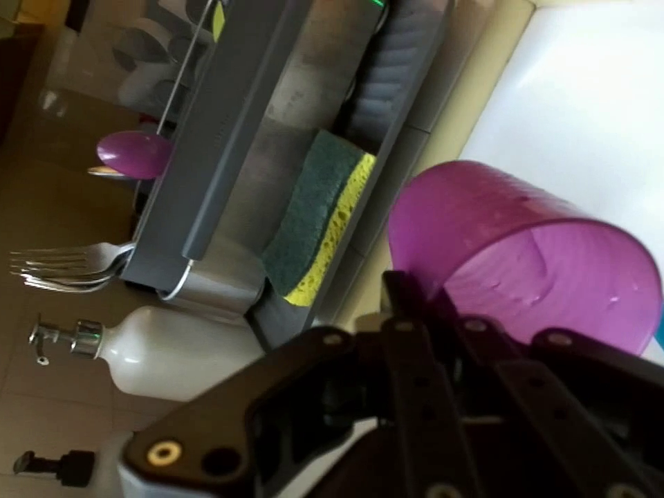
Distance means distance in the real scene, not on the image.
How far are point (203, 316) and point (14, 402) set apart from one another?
0.207m

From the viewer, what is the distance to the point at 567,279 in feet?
0.609

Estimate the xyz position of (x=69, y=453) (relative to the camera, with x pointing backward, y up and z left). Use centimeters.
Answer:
(-41.1, -16.9, 21.7)

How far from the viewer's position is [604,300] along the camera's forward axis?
0.171m

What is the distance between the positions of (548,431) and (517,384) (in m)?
0.014

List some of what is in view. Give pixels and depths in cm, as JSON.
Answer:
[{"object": "purple spoon", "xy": [135, 153], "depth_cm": 34.6}, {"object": "white soap bottle", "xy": [180, 353], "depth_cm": 43.7}, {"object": "green-yellow sponge", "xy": [318, 214], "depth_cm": 35.0}, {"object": "purple cup", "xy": [477, 201], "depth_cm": 15.8}, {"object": "grey dish rack", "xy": [228, 139], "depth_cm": 36.9}]

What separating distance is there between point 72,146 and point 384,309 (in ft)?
4.165

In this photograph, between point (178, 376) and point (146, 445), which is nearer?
point (146, 445)

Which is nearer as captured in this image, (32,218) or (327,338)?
(327,338)

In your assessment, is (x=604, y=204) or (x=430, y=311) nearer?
(x=430, y=311)

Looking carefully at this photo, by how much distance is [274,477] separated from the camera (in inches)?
3.93

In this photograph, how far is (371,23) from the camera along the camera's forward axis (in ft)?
1.281

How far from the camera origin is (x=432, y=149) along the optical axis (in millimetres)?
389

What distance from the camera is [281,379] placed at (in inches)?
4.09

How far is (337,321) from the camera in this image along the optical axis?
425 millimetres

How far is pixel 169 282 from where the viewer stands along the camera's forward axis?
394 millimetres

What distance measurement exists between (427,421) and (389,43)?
35.2 centimetres

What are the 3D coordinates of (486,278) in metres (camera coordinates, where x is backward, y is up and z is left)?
(-0.220, -0.013, -0.066)
